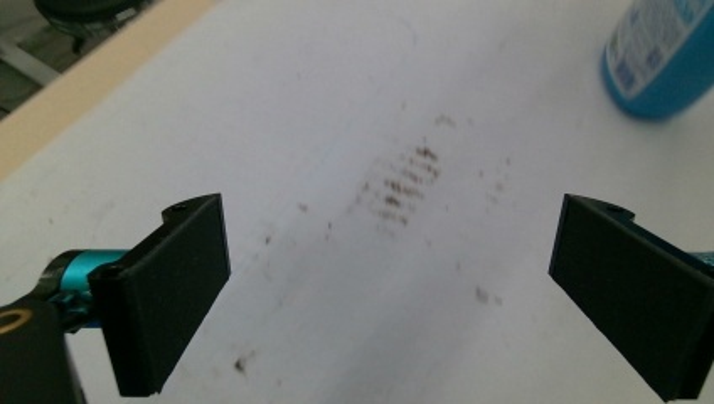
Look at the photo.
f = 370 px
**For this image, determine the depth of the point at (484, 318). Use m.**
about 0.208 m

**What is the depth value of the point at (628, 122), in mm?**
about 262 mm

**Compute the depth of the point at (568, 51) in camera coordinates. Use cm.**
about 29.8 cm

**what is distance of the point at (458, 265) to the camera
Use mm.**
about 223 mm

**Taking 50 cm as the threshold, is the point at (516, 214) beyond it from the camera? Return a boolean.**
false

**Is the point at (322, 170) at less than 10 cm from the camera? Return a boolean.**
false

